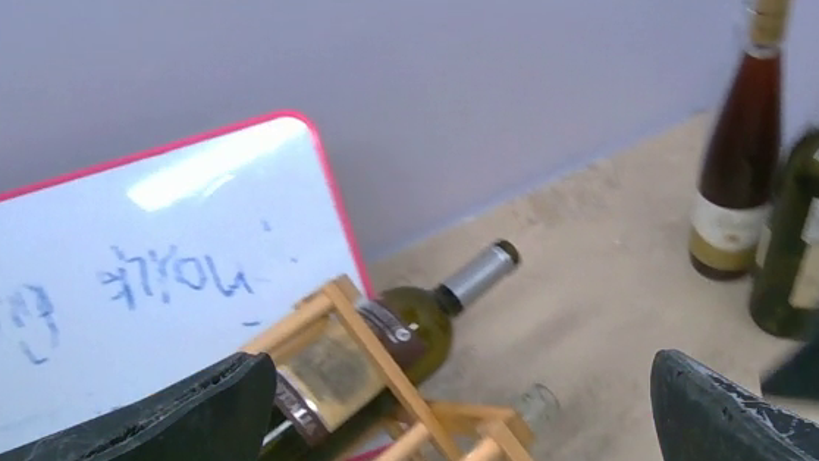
Input: Tell me the sideways offset of the dark bottle at (333,398) relative to the end effector.
Output: Left by 3.5 inches
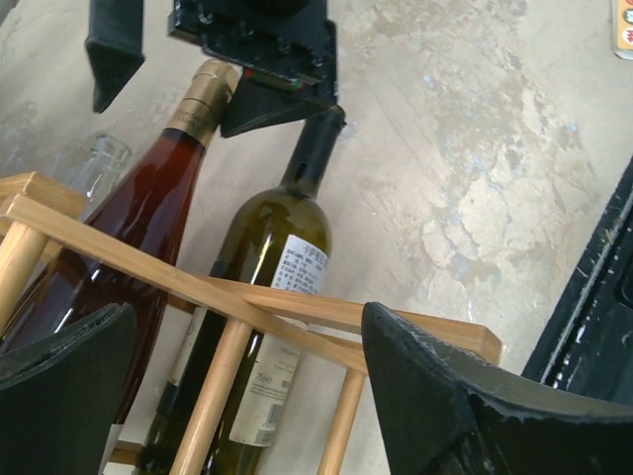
Input: Tell me the sideways offset of the green wine bottle at (278,241) relative to the end effector.
Output: Right by 0.6 inches
